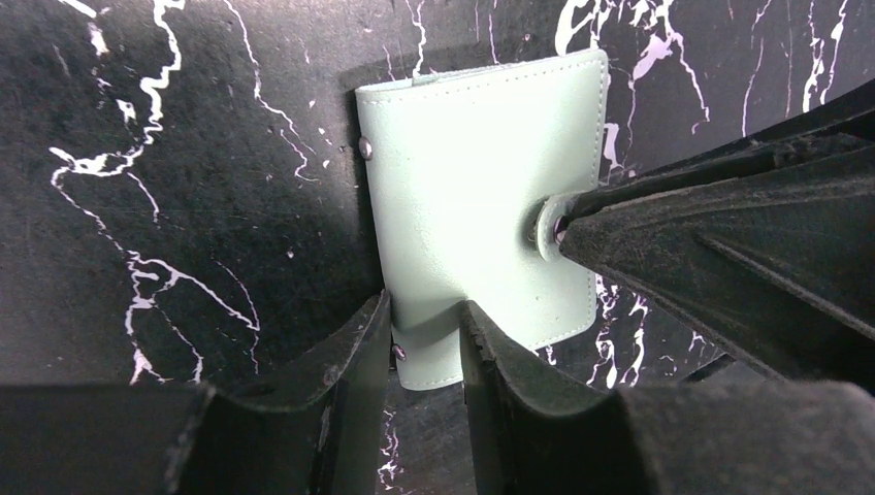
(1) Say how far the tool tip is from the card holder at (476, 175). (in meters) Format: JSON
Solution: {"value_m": 0.047}
